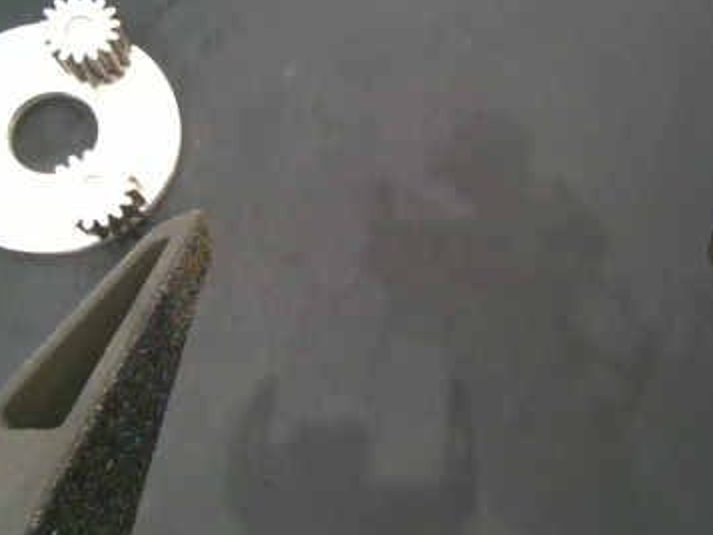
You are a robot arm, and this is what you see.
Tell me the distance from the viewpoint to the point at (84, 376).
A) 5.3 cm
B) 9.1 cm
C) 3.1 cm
B) 9.1 cm
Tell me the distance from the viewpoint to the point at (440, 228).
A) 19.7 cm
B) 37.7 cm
B) 37.7 cm
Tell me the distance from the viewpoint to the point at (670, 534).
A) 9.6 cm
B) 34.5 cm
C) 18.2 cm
B) 34.5 cm
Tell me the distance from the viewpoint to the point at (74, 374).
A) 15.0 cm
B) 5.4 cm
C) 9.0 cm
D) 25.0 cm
C) 9.0 cm
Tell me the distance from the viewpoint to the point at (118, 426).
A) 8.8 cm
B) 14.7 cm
A) 8.8 cm
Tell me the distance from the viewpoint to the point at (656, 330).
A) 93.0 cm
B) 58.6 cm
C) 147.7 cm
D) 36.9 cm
D) 36.9 cm
